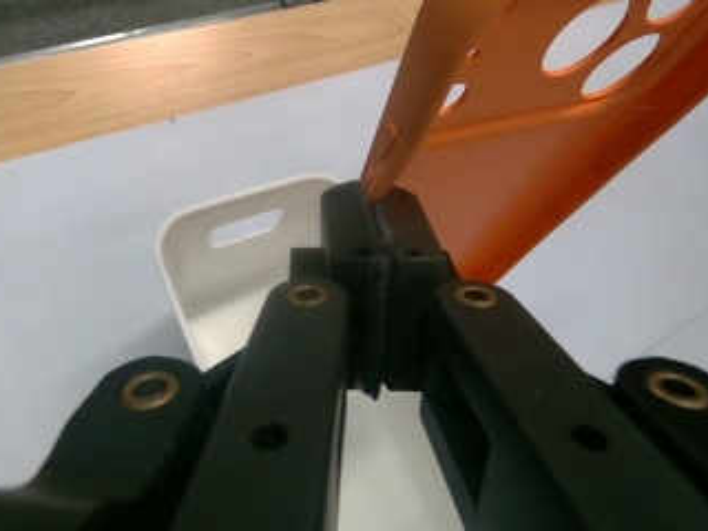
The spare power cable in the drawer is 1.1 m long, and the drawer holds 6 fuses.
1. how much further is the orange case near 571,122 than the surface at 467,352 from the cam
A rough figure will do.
about 70 millimetres
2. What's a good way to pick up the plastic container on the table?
Grip it by the rim or handle slot.
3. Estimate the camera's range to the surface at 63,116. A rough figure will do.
about 334 millimetres
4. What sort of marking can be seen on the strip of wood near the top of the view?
It has a pale brown wood grain running along it.
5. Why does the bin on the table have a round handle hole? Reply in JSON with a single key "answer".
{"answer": "The handle hole isn't round; it's an elongated slot with rounded ends."}
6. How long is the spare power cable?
The spare power cable is 1.1 m long.
